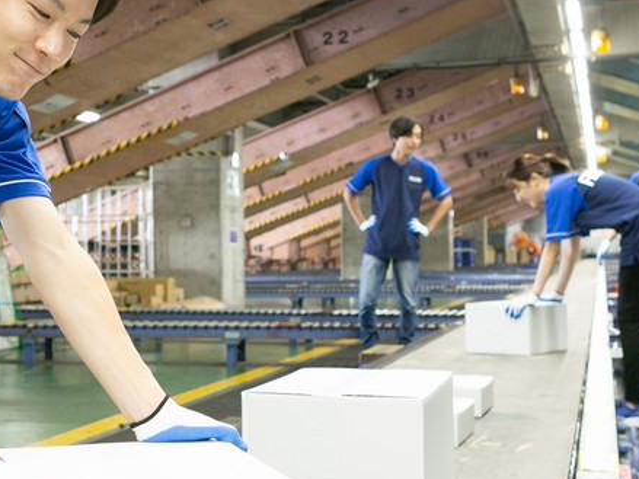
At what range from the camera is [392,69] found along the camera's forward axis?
14.5m

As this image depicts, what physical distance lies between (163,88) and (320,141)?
3542 mm

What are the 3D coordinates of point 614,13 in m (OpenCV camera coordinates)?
(3.70, -2.86, 13.15)

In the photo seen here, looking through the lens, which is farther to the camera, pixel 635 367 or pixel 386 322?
pixel 386 322

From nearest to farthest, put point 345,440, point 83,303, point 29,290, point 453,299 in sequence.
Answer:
point 83,303 → point 345,440 → point 29,290 → point 453,299

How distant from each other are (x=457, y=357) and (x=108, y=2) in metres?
4.07

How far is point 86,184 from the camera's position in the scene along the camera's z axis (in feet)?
41.3

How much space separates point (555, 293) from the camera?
6057mm

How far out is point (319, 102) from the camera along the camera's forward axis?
66.6 feet

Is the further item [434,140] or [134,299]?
[434,140]

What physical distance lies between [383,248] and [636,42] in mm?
6473

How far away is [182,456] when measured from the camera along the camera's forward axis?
5.09 ft

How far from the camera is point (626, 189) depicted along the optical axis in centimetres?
591

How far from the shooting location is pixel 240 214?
1490cm

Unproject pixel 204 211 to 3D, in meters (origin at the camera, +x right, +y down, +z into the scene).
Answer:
(-1.69, -0.41, 14.49)

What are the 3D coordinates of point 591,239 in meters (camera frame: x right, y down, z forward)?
(7.39, -0.01, 28.50)

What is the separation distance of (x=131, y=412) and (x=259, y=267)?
32.3 m

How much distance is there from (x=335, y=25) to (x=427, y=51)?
3148 millimetres

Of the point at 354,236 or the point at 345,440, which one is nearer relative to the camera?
the point at 345,440

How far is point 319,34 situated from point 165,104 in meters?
2.04

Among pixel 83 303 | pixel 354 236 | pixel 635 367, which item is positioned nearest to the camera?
pixel 83 303

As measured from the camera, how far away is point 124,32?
331 inches

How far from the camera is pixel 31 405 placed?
6962mm
